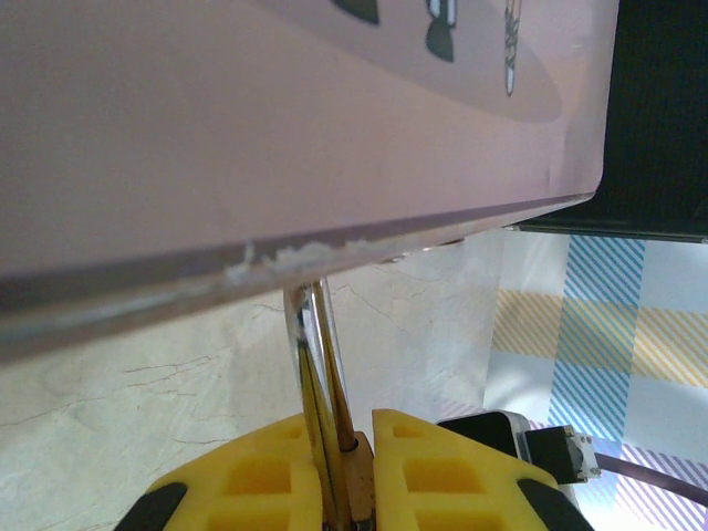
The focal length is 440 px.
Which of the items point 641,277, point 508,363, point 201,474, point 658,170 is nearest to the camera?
point 201,474

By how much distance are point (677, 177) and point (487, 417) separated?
0.316 m

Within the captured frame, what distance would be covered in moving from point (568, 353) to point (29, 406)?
61.6cm

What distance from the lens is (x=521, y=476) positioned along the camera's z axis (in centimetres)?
6.3

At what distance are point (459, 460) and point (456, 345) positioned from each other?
0.361 metres

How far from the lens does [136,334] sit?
0.396 feet

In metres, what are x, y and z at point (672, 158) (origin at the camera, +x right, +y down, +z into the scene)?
(0.282, -0.094, 0.373)

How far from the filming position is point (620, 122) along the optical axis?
39.6cm

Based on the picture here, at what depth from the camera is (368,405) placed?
26.0 cm

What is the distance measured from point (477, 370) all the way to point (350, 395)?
318mm

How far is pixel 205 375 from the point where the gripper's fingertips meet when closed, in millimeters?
70

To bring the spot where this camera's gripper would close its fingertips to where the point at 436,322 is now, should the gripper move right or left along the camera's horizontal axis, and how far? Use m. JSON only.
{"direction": "right", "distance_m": 0.072}

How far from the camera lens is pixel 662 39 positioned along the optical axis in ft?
1.262

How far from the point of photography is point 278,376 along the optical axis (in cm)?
17.9

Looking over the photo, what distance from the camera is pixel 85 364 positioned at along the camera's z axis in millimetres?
109

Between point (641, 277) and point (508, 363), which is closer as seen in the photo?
point (641, 277)

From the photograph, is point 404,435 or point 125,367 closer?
point 404,435

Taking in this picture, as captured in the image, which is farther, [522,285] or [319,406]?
[522,285]

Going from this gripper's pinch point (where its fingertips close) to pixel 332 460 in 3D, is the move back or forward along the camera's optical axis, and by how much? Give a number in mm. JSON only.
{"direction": "back", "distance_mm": 24}

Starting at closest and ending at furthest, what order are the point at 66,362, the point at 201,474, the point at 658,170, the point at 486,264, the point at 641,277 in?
1. the point at 201,474
2. the point at 66,362
3. the point at 658,170
4. the point at 486,264
5. the point at 641,277

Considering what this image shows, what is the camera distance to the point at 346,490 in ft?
0.228

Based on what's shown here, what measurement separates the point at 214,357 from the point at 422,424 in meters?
0.089

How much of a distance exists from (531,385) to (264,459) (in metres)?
0.610

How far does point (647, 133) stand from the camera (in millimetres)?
384

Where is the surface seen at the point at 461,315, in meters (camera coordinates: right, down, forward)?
(0.111, 0.048, 0.422)

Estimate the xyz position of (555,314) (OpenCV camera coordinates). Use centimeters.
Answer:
(28.7, 6.6, 59.5)

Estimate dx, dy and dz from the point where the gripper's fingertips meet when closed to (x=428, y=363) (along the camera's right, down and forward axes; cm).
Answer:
(6.5, 4.3, 25.8)
